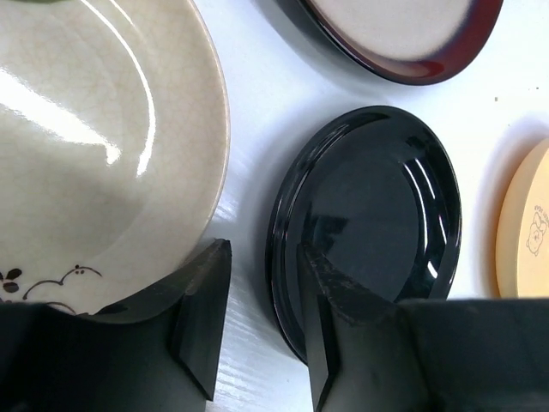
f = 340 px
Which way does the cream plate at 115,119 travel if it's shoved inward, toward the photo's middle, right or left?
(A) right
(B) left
(A) right
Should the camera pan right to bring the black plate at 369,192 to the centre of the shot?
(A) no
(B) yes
(B) yes
